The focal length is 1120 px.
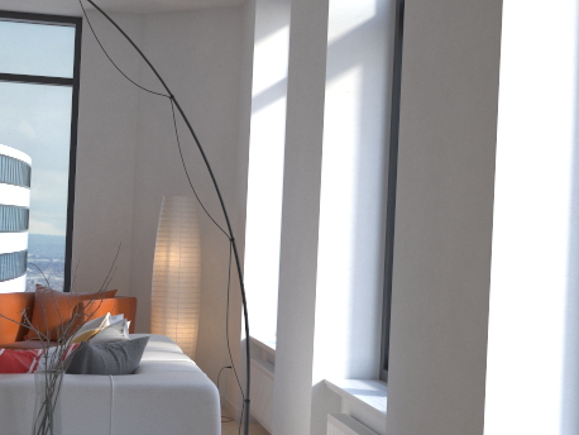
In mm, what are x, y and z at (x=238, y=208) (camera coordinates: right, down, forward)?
(-369, -68, 8132)

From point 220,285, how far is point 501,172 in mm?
5341

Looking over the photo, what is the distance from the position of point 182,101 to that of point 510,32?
18.5 feet

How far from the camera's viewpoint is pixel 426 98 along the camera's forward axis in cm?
390

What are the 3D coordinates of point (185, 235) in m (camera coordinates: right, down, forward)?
(-0.75, 0.13, 8.06)

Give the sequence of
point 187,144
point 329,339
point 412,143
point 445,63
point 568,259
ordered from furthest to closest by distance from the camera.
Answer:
point 187,144
point 329,339
point 412,143
point 445,63
point 568,259

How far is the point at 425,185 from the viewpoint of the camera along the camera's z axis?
3.86 metres

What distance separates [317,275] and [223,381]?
3102mm

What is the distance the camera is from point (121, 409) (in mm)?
4092

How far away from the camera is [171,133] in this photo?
28.7ft

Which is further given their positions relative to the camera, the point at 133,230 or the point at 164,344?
the point at 133,230

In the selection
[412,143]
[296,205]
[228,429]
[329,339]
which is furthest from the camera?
[228,429]

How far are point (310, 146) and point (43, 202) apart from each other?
4.08 meters

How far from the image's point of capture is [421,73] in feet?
13.0

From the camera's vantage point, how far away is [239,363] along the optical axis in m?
7.74

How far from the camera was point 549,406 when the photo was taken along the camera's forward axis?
3253 millimetres

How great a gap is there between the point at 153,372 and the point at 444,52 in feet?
5.69

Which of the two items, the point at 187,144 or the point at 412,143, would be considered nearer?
the point at 412,143

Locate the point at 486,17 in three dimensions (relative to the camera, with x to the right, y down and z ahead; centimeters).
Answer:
(59, -60, 337)

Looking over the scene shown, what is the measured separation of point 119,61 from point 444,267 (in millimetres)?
5781

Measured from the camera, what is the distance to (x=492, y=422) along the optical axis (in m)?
3.22

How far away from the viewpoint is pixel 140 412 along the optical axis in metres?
4.10

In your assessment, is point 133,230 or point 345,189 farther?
point 133,230
